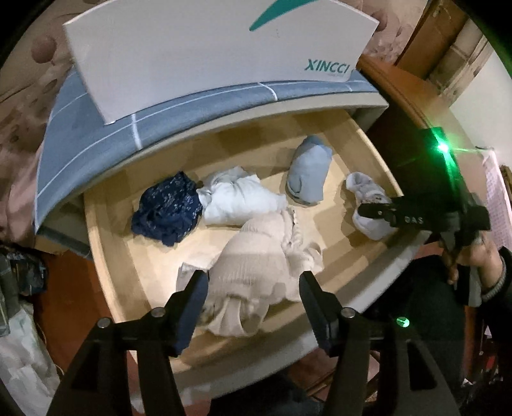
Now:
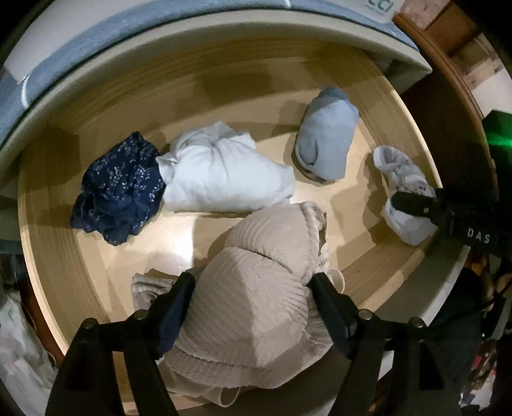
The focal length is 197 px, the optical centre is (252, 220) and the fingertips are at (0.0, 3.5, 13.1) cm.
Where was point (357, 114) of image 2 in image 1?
[332, 152]
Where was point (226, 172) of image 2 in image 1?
[244, 199]
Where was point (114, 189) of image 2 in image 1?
[167, 209]
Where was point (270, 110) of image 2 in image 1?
[269, 155]
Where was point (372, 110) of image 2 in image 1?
[345, 146]
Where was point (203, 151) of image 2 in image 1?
[228, 185]
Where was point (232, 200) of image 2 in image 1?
[248, 215]
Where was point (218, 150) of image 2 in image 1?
[237, 185]
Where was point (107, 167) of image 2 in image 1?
[162, 194]
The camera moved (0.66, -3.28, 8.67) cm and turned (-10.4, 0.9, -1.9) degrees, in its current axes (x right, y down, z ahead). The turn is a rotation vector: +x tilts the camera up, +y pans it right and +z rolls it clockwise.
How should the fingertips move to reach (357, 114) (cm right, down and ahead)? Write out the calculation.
In image 1: (332, 152)
Lens distortion: too large to triangulate
Depth ~ 17.5 cm
Right of the camera ~ 11.8 cm
Down from the camera ~ -12.0 cm
Offset = (right, down, depth) - fingertips = (11.8, -12.0, 17.5) - (0.0, 3.5, 13.1) = (11.8, -15.5, 4.4) cm
Is that point where the fingertips would close? no
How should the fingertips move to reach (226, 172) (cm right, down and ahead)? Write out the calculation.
In image 1: (244, 199)
Lens distortion: small
Corrected for the turn = (244, 199) rotated by (10.4, -0.9, 1.9) degrees = (242, 161)
Parallax in x = 242 - 226 = 16 px
Pixels from centre = 242 - 252 = -10 px
Depth = (focal length * move right - pixels from centre * move ahead) / parallax = (197 * 0.66 - (-10) * 8.67) / 16 = (130.02 - (-86.7)) / 16 = 216.72 / 16 = 13.5 cm
Right of the camera = (x - centre x) * depth / focal length = (226 - 252) * 13.5 / 197 = -1.8 cm
Down from the camera = (y - centre y) * depth / focal length = (172 - 220) * 13.5 / 197 = -3.3 cm
Offset = (right, down, depth) - fingertips = (-1.8, -3.3, 13.5) - (0.0, 3.5, 13.1) = (-1.8, -6.8, 0.4) cm
Is that point where the fingertips would close? no
